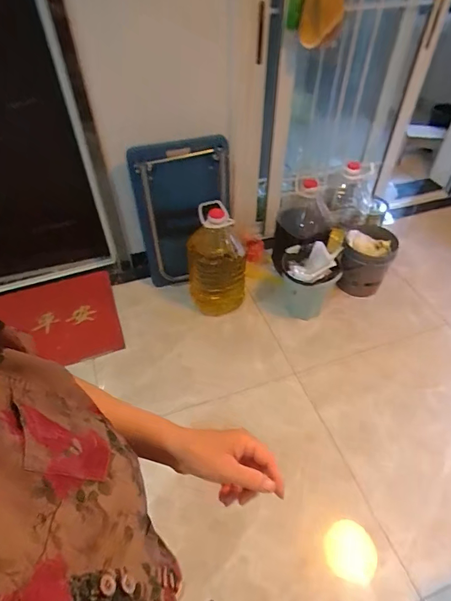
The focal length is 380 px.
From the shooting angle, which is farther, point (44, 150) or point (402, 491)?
point (44, 150)

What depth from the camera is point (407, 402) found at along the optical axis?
1.494 meters

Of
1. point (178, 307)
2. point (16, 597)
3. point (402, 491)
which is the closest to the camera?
point (16, 597)

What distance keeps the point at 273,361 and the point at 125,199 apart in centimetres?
103.4

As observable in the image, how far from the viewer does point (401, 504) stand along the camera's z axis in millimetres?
1253

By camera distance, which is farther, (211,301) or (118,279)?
(118,279)

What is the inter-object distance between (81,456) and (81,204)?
183.7cm

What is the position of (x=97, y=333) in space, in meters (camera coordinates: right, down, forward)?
(-0.613, 0.158, 1.803)

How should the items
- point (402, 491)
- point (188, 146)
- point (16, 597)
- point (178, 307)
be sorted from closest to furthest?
point (16, 597), point (402, 491), point (188, 146), point (178, 307)

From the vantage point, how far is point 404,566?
1.123 meters

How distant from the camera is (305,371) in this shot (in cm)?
164.2

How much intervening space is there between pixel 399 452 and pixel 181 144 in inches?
59.86

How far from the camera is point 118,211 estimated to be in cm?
186.8

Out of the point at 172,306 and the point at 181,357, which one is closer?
the point at 181,357

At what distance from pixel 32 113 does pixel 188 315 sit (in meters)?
1.170

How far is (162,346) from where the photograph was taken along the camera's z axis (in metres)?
1.761

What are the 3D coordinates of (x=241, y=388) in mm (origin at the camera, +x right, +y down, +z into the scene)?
(65, 365, 1547)

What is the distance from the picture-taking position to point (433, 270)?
1787 mm

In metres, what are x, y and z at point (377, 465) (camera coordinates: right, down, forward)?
(0.549, 0.595, 1.356)

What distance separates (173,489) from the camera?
1.115 metres

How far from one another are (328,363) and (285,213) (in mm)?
708

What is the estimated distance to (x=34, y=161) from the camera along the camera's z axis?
6.065ft

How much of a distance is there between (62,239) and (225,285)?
958 millimetres
